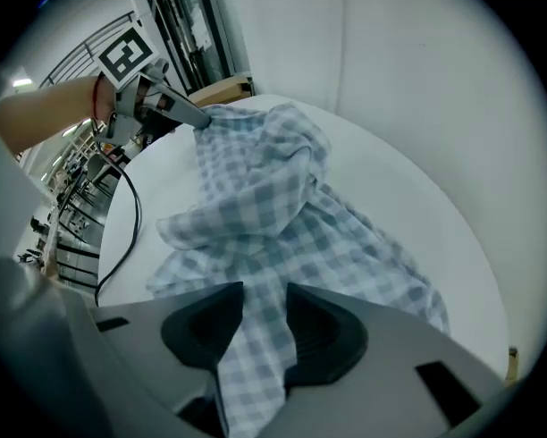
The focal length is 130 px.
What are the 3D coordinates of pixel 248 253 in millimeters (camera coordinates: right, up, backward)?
(-22, -30, -114)

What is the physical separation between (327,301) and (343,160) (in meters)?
0.19

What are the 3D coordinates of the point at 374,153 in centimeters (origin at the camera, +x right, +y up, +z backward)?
(17.0, 11.0, -18.6)

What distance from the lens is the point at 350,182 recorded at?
0.513 ft

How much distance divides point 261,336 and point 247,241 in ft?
0.26

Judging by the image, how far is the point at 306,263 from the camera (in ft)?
0.39

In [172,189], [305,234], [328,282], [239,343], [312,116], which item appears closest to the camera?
[239,343]

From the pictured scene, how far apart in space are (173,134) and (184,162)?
237mm

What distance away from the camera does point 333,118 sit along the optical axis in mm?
255

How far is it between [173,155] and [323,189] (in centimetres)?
31.3

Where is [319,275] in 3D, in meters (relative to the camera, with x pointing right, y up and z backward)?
(0.042, -0.051, -0.113)

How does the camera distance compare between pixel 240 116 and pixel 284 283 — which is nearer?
pixel 284 283

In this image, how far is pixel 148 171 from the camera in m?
0.23

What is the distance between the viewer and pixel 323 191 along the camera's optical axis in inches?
5.64

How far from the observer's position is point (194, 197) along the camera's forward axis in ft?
0.55

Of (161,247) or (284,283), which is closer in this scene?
(284,283)

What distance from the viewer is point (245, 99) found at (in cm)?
39.2

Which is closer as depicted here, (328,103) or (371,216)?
(371,216)

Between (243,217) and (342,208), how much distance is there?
0.321ft

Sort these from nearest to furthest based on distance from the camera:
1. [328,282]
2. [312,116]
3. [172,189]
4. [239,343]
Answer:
[239,343] < [328,282] < [172,189] < [312,116]

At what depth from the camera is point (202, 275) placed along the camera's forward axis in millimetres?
108

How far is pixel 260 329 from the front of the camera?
8.5 cm

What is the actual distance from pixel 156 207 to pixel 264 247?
185mm
